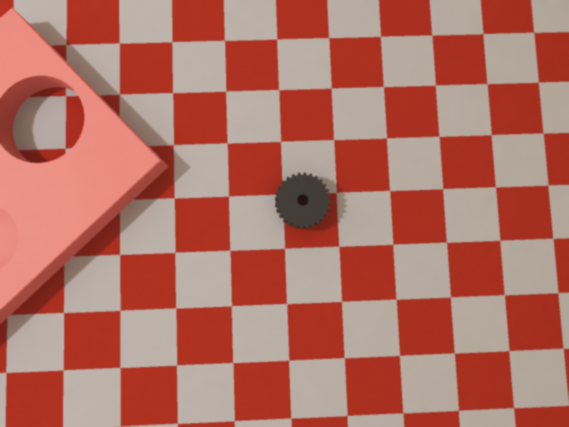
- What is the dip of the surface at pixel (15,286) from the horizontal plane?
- 0°
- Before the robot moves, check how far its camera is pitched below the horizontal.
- 85°
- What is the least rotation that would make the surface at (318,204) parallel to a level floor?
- 0°
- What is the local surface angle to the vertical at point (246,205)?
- 90°
